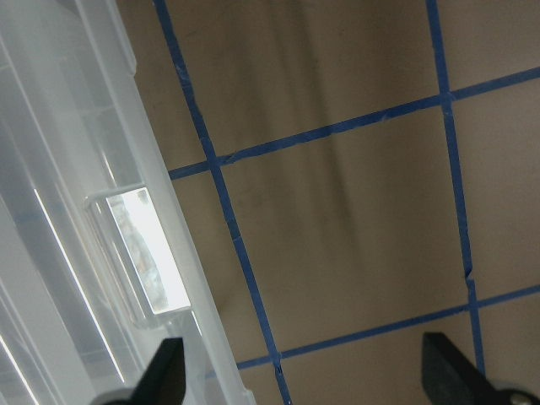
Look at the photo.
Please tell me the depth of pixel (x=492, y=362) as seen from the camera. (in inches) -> Estimated at 18.8 inches.
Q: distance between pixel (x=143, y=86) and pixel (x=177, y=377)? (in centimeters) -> Around 30.3 centimeters.
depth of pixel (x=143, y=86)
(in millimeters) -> It's 370 millimeters away.
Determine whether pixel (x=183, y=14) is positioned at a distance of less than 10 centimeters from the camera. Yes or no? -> No.
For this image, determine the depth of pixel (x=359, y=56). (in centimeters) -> About 37.0 centimeters.
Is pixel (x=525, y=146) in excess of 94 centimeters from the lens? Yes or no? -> No.
